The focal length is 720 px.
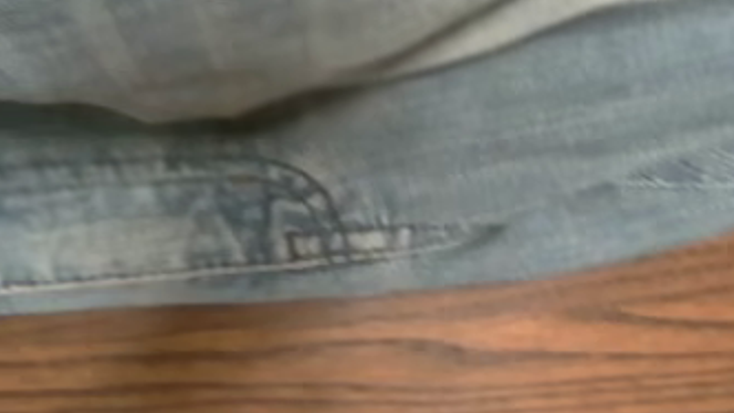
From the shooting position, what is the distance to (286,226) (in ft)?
0.652

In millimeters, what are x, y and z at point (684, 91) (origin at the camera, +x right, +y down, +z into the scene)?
(90, -33, 206)

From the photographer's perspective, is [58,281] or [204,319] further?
[204,319]

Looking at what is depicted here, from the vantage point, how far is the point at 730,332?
0.239 metres

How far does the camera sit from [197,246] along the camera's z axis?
197 mm

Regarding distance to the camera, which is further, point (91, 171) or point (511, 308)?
point (511, 308)

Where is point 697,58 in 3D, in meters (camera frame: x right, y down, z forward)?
(0.093, -0.042, 0.204)

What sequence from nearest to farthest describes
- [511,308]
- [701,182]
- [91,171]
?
[91,171], [701,182], [511,308]

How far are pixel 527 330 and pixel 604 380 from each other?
0.032m

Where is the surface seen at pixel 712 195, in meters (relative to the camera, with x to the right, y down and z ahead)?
(0.104, -0.003, 0.215)

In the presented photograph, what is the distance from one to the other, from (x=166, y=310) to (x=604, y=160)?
0.140 metres

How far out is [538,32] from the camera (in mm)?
195

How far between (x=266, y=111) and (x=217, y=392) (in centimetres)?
9.1

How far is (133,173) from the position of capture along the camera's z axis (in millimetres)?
191

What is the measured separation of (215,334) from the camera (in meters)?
0.225

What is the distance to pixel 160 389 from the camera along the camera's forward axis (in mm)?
223

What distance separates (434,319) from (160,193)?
95 millimetres

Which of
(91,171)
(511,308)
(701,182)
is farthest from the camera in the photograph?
(511,308)

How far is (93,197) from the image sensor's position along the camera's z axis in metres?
0.191

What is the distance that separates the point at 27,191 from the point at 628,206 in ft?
0.549

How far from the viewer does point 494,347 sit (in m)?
0.232

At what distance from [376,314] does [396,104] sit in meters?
0.070

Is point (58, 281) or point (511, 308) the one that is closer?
point (58, 281)
